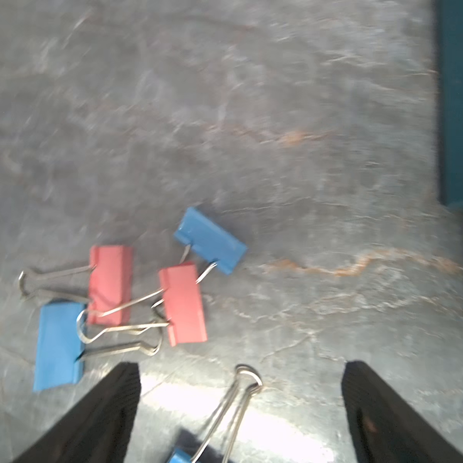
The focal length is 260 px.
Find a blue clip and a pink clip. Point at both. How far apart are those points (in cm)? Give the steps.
Blue clip: pixel (198, 234), depth: about 19.3 cm
Pink clip: pixel (183, 299), depth: about 17.9 cm
Gap across the image: about 4.3 cm
Depth gap = 19.3 - 17.9 = 1.4 cm
Straight-line distance = sqrt(gap across the image^2 + depth gap^2) = sqrt(4.3^2 + 1.4^2) = 4.5 cm
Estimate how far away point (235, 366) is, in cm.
19.7
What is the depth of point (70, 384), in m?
0.187
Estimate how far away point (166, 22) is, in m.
0.222
